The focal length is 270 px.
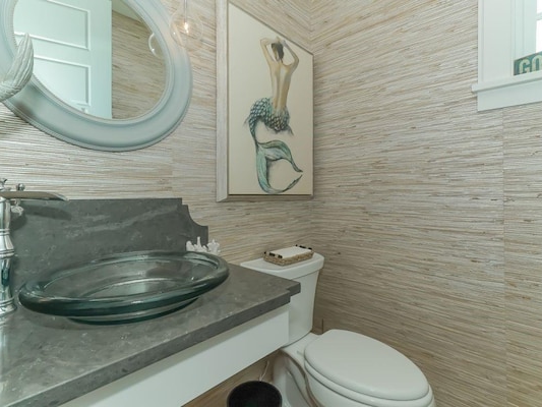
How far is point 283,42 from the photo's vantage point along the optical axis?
136cm

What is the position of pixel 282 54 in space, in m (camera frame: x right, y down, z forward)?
(0.06, -0.75, 1.35)

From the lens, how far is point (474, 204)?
3.52 ft

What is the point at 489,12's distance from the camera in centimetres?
102

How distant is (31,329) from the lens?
20.2 inches

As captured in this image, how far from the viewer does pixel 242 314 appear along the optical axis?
57 cm

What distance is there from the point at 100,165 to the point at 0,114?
0.24 meters

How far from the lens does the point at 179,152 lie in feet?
3.37

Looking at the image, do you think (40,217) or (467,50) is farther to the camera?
(467,50)

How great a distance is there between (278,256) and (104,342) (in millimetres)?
814

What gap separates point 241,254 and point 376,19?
1315 mm

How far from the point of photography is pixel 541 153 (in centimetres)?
94

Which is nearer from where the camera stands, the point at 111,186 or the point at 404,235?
the point at 111,186

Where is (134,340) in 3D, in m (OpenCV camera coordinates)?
(-0.23, 0.23, 0.46)

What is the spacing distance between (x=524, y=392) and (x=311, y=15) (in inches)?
79.6

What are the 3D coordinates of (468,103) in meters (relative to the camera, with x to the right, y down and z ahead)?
(0.80, -0.41, 1.08)

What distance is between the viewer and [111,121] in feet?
2.81

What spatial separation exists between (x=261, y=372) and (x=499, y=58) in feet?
5.48

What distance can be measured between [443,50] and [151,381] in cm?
150

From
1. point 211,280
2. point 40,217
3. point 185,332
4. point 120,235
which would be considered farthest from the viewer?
point 120,235

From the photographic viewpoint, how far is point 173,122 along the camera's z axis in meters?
0.99

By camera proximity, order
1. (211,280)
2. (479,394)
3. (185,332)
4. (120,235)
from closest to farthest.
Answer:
(185,332) < (211,280) < (120,235) < (479,394)
